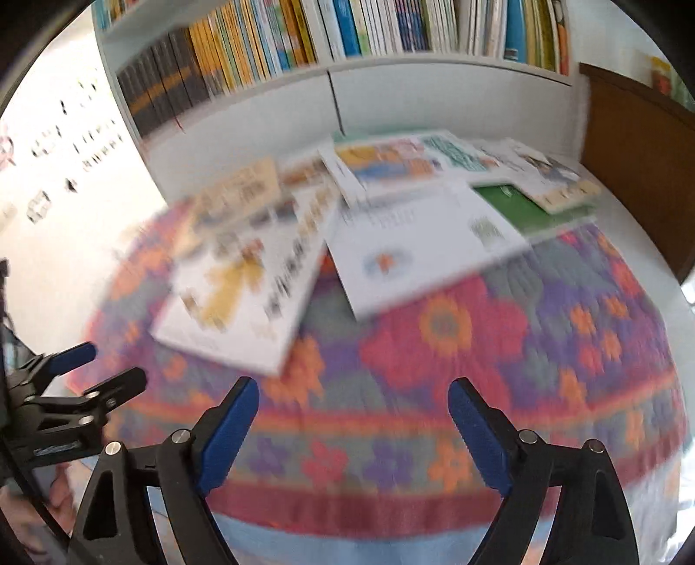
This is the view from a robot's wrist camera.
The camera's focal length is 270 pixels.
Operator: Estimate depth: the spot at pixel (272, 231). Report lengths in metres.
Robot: 0.273 metres
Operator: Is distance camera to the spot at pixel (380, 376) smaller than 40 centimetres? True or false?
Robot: true
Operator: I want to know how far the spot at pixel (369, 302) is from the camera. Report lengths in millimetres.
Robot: 199 millimetres
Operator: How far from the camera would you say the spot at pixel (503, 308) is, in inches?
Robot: 7.0 inches
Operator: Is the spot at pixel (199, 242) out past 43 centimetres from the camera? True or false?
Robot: false
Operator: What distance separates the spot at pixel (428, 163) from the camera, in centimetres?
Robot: 28.0 centimetres
